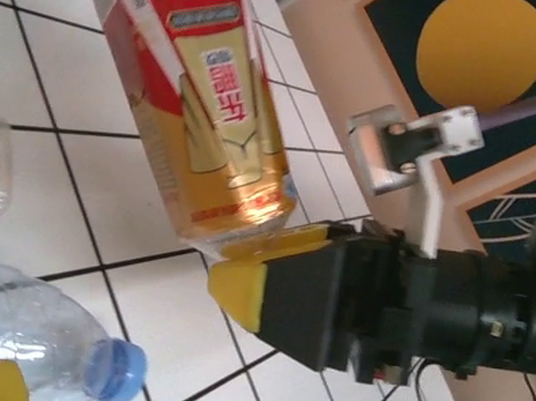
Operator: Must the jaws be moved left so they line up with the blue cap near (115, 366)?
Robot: yes
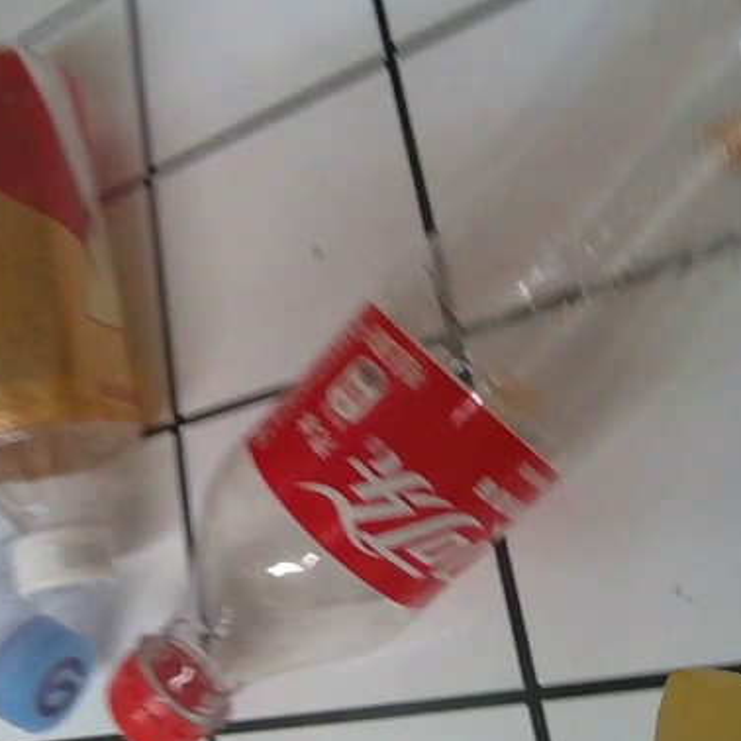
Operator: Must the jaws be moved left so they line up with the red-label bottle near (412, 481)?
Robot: no
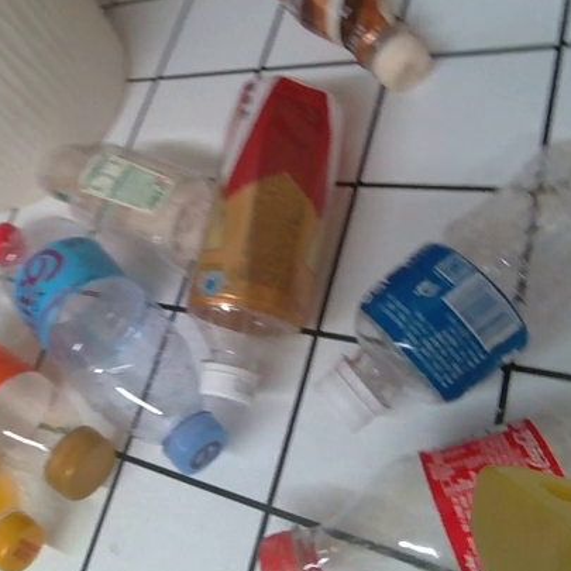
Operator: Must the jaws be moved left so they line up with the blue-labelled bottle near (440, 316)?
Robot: no
